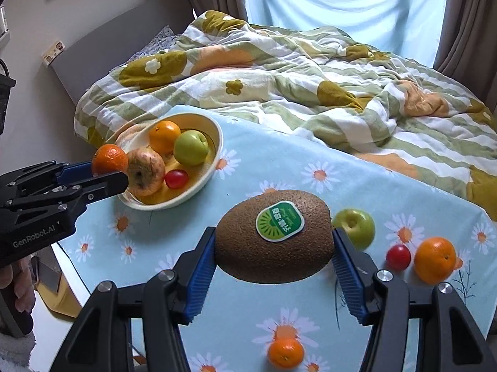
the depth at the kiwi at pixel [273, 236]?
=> 95 millimetres
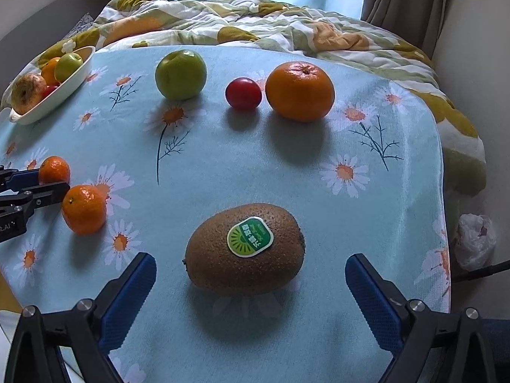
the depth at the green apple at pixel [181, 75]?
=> 183 millimetres
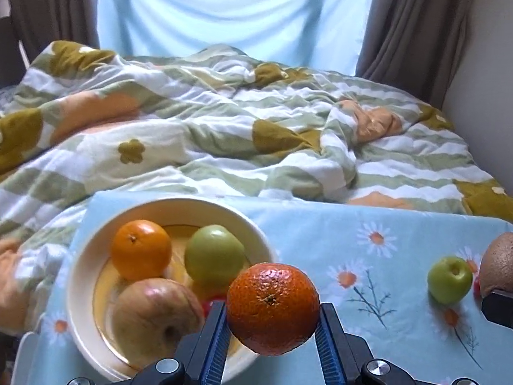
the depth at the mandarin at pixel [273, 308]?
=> 100 millimetres
